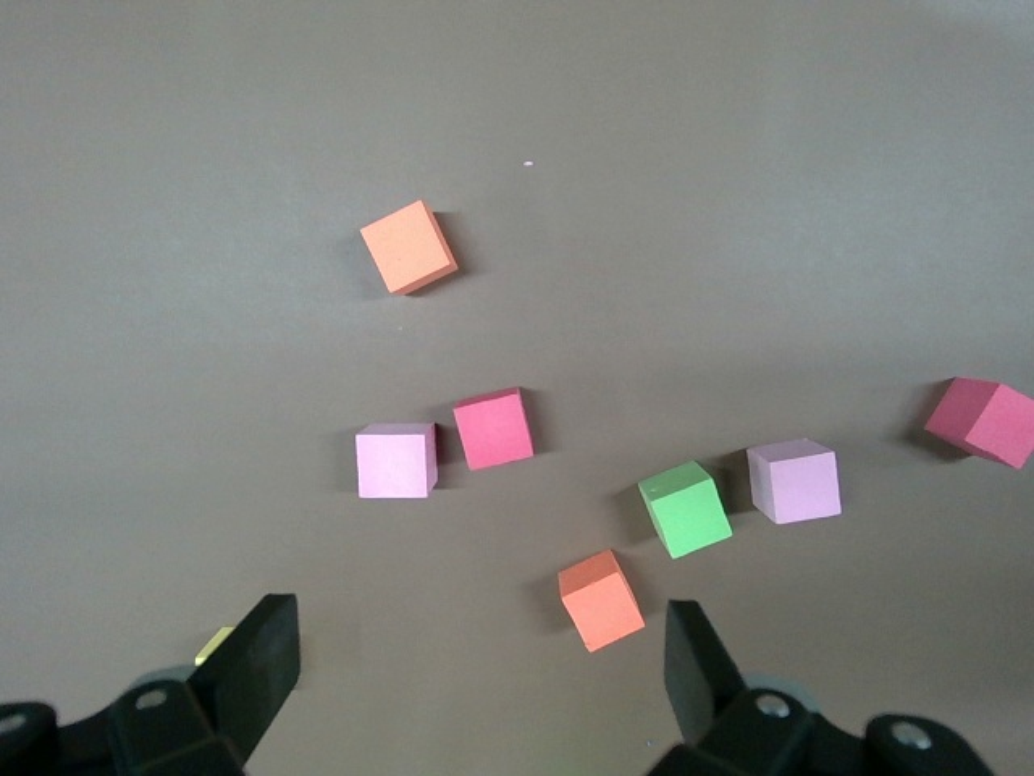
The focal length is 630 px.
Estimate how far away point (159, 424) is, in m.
0.623
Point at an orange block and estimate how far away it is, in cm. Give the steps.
Location: (411, 251)
Opposite edges: (392, 213), (426, 283)
Size in pixels = √((426 − 392)² + (283 − 213)²) = 78 px
Physical size ≈ 6.5 cm
Distance from the camera = focal length × physical size ÷ size in pixels = 630 × 6.5 ÷ 78 = 52.5 cm
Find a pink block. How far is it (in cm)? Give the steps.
Location: (493, 424)
Opposite edges: (485, 394), (501, 463)
Size in pixels = √((501 − 485)² + (463 − 394)²) = 71 px
Physical size ≈ 6.4 cm
Distance from the camera = focal length × physical size ÷ size in pixels = 630 × 6.4 ÷ 71 = 56.8 cm
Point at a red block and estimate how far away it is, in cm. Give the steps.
Location: (981, 416)
Opposite edges: (972, 452), (1006, 384)
Size in pixels = √((1006 − 972)² + (452 − 384)²) = 76 px
Physical size ≈ 6.7 cm
Distance from the camera = focal length × physical size ÷ size in pixels = 630 × 6.7 ÷ 76 = 55.5 cm
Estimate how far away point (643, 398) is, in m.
0.618
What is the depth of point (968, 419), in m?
0.570
